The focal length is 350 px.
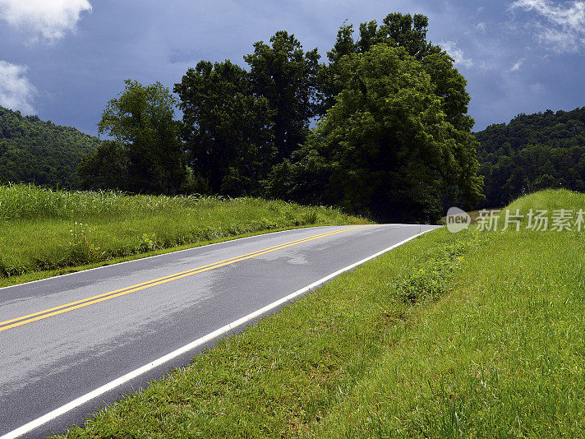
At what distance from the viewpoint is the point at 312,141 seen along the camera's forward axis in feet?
114

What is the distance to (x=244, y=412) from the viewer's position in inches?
130

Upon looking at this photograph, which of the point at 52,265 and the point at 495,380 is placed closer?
the point at 495,380

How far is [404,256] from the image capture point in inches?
365

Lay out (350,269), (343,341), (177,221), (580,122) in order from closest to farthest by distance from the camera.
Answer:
(343,341) < (350,269) < (177,221) < (580,122)

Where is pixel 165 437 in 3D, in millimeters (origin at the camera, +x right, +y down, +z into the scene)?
(-1088, 1872, 3032)

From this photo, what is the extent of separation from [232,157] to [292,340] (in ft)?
124

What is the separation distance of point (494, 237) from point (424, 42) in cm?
3492

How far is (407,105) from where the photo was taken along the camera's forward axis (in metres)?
27.7

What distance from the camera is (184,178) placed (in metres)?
47.1

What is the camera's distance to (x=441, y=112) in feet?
94.6

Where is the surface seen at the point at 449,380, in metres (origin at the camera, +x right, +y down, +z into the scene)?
(1.44, 1.47, 3.18)

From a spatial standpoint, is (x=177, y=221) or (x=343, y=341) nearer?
(x=343, y=341)

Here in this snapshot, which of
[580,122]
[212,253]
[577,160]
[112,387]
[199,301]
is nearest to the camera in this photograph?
[112,387]

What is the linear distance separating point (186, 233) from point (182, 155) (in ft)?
109

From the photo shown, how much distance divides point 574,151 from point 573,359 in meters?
76.8

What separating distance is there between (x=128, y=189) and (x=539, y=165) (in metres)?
72.5

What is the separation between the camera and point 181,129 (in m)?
43.6

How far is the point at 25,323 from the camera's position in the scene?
5.42 metres

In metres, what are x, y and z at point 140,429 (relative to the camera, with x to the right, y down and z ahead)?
(-1.33, 1.83, 3.09)

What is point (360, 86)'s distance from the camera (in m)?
32.0

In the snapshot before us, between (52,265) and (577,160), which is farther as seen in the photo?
(577,160)

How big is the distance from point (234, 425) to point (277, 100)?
42.4 m
